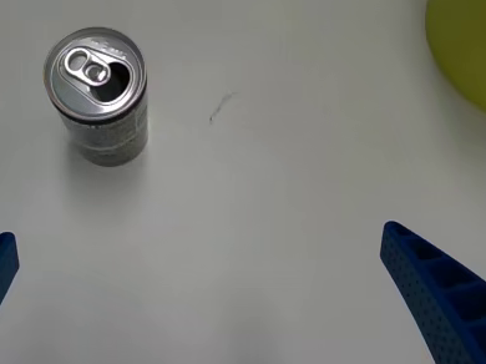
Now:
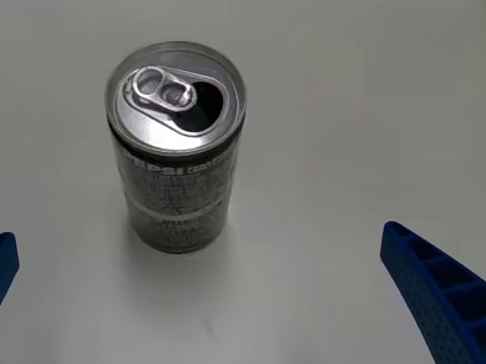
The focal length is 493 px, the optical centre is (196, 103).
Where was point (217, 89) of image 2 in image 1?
[126, 67]
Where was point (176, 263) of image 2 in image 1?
[103, 173]
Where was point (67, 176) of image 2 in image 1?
[28, 99]
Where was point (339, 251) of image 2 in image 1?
[225, 176]
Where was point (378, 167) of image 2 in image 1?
[271, 115]
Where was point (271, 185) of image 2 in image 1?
[184, 121]
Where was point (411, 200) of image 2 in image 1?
[291, 143]
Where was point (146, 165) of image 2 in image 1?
[71, 119]
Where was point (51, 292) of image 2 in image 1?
[11, 185]
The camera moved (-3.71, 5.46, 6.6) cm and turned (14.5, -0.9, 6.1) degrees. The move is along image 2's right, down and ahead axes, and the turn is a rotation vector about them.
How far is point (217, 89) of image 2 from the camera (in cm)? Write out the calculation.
Same point in image 1: (126, 67)
Lens distortion: small
Corrected for the turn = (126, 67) rotated by (-14.5, 0.9, -6.1) degrees = (136, 200)
Disparity in y = 200 − 89 = 111 px
Pixels from centre = 200 − 103 = 97 px
Depth = (focal length × move down − pixels from centre × move ahead) ÷ disparity = (493 × 5.46 − 97 × 6.6) ÷ 111 = (2691.78 − 640.2) ÷ 111 = 2051.58 ÷ 111 = 18.5 cm
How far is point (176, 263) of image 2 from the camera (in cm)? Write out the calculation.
Same point in image 1: (103, 173)
Lens distortion: small
Corrected for the turn = (103, 173) rotated by (-14.5, 0.9, -6.1) degrees = (120, 318)
Disparity in x = 120 − 176 = -56 px
Pixels from centre = 120 − 196 = -76 px
Depth = (focal length × move right − pixels from centre × move ahead) ÷ disparity = (493 × (-3.71) − (-76) × 6.6) ÷ (-56) = (-1829.03 − (-501.6)) ÷ (-56) = -1327.43 ÷ (-56) = 23.7 cm
